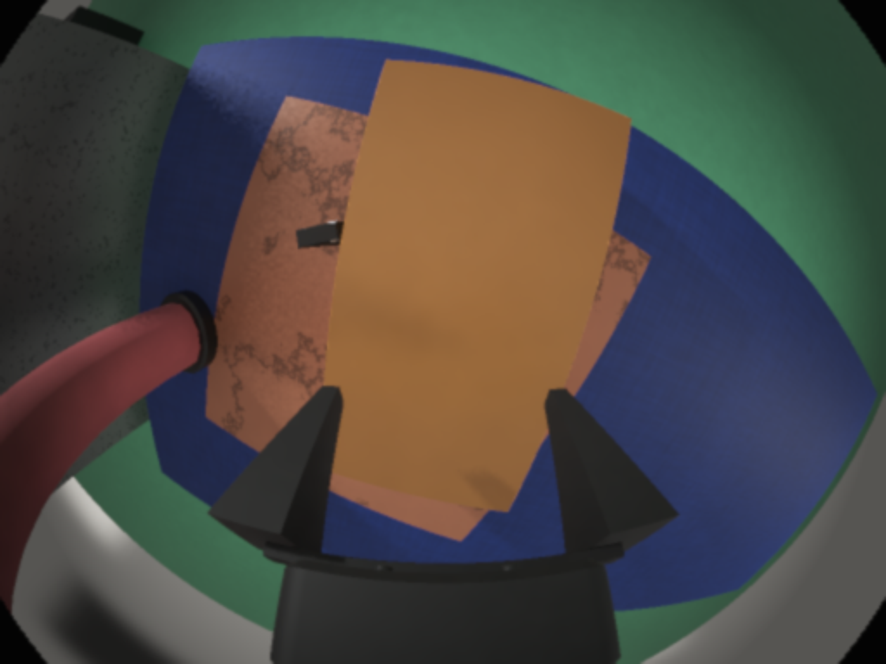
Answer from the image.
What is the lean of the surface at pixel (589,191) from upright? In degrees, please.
90 deg.
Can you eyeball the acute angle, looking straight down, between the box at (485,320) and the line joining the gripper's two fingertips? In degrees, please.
79 deg.
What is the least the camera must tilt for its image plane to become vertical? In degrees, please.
73 deg.
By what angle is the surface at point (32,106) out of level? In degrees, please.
90 deg.
